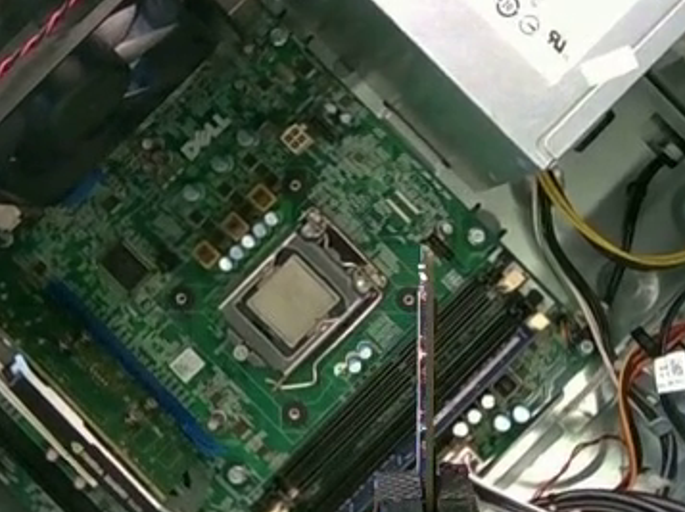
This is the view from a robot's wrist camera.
| width of the CPU socket | 6 cm |
| the CPU socket distance from lens | 35 cm |
| distance the CPU socket at column 317, row 286 to the blue strip at column 58, row 290 | 12 cm |
